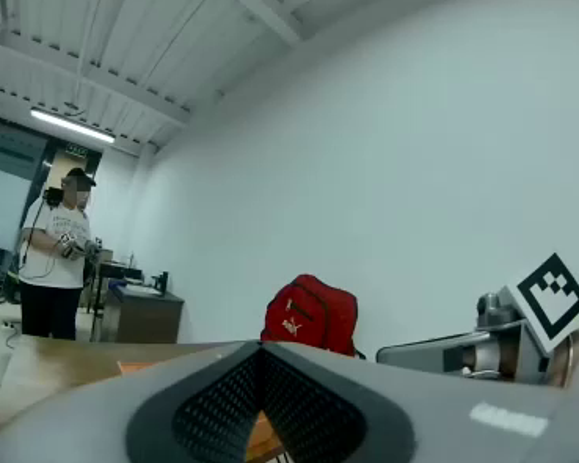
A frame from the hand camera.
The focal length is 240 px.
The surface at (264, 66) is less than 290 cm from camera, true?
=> Yep.
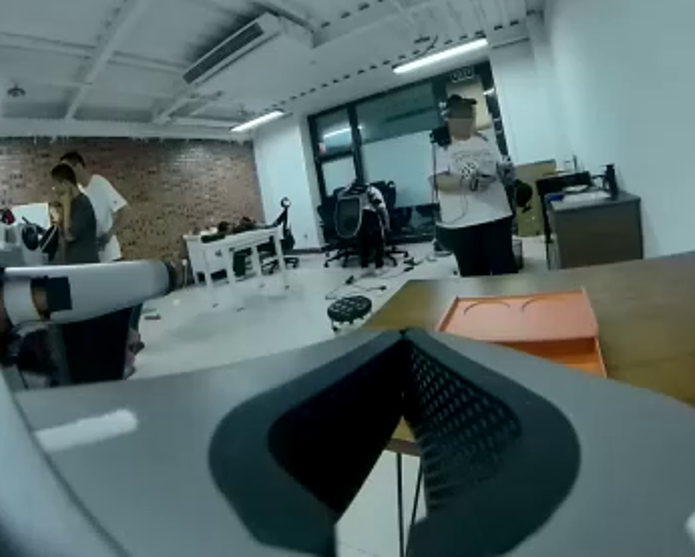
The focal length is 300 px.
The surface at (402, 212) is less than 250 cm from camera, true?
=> Nope.
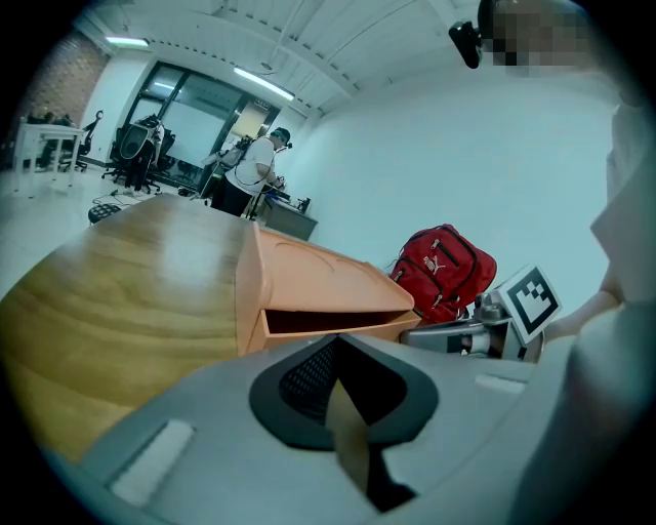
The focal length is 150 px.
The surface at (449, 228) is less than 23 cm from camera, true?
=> Nope.
